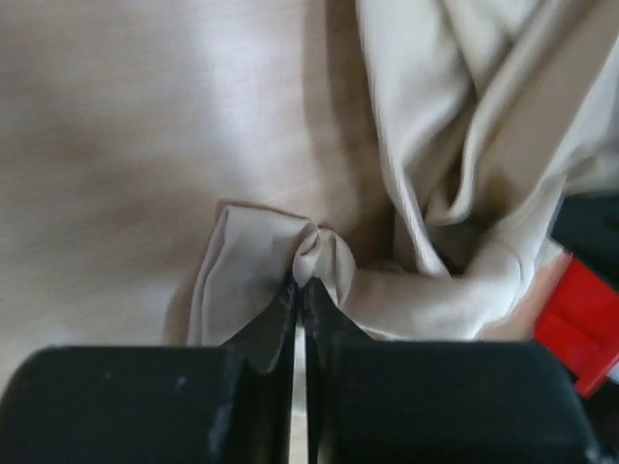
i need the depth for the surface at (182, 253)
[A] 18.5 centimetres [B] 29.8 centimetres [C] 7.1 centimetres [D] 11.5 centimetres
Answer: D
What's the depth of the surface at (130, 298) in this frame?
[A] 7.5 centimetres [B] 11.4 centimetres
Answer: B
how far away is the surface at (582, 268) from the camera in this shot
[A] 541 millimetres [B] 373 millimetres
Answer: B
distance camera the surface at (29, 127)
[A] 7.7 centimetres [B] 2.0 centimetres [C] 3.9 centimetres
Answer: A
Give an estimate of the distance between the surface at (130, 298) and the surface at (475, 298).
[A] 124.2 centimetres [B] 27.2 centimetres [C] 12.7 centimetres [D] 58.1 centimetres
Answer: C
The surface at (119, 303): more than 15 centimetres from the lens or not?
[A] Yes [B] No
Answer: B
